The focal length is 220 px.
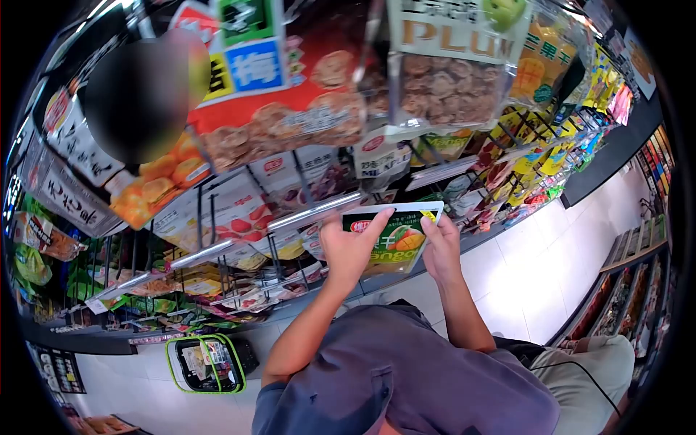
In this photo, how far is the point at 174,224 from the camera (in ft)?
1.24

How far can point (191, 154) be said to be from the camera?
0.16 m

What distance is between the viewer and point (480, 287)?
1518mm

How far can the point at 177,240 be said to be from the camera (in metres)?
0.42

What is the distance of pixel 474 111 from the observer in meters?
0.19

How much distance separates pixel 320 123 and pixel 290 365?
0.36 m

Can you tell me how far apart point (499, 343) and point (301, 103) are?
1.26m

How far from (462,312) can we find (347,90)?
15.52 inches

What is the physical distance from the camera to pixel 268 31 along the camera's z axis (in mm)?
90

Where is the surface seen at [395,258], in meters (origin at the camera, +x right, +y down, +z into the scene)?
(0.094, 0.077, 0.409)

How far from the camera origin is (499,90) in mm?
172

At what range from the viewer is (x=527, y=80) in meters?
0.19

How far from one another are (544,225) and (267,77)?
7.801ft

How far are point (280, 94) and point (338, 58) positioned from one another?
47mm

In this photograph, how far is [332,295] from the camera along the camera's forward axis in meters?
0.32

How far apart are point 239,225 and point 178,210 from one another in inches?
5.88

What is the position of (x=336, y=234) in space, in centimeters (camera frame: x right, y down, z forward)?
(-1.3, 2.3, 31.2)

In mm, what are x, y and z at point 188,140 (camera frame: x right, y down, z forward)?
(-136, -67, 150)
